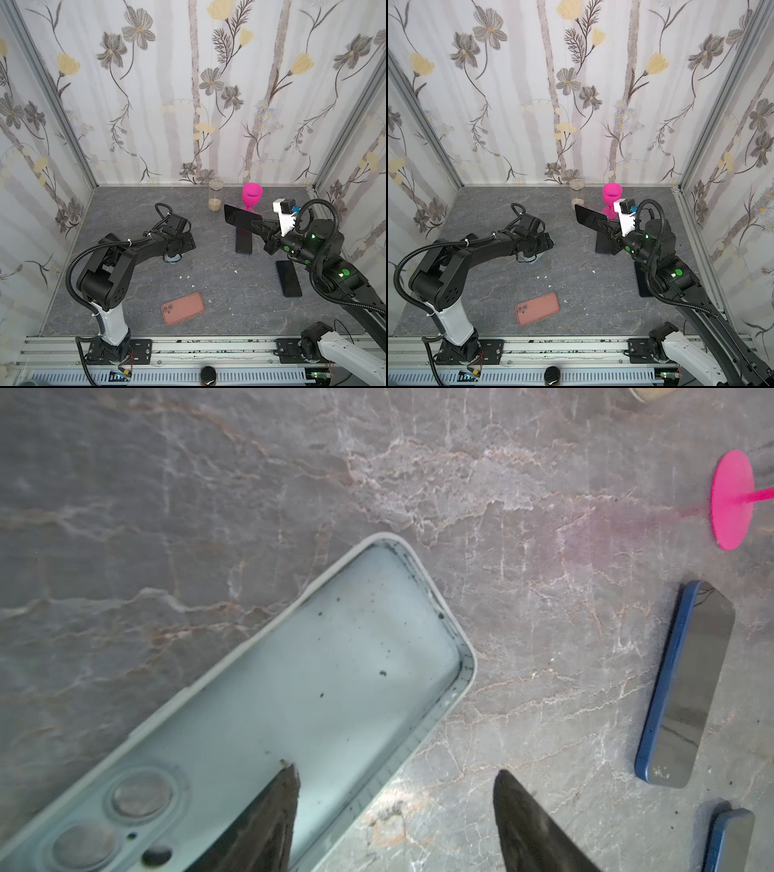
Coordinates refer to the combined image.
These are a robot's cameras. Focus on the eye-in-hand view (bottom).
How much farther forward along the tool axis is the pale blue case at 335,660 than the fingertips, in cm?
about 3 centimetres
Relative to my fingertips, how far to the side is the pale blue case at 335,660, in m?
left 0.02 metres
